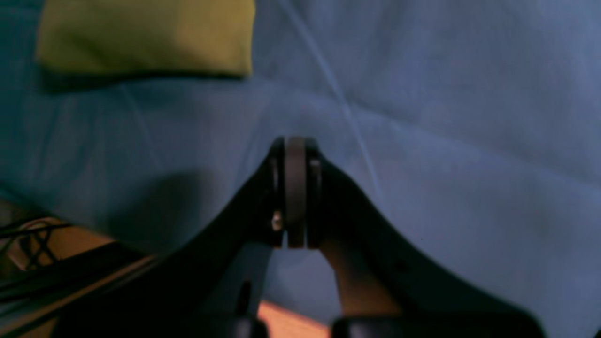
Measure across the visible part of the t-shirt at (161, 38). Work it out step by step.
True size ≈ 14.9 cm
Opposite edges: (38, 38), (251, 38)
Apparent size = 251 − 38 = 213 px
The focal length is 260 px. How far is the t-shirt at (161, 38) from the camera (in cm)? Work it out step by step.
Depth = focal length × true size / apparent size = 260 × 14.9 / 213 = 18.2 cm
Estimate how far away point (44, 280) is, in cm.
23.9
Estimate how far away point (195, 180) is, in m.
0.194
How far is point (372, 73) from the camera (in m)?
0.179
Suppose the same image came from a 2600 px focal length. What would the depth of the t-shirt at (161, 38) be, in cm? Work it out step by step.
Depth = focal length × true size / apparent size = 2600 × 14.9 / 213 = 181.9 cm
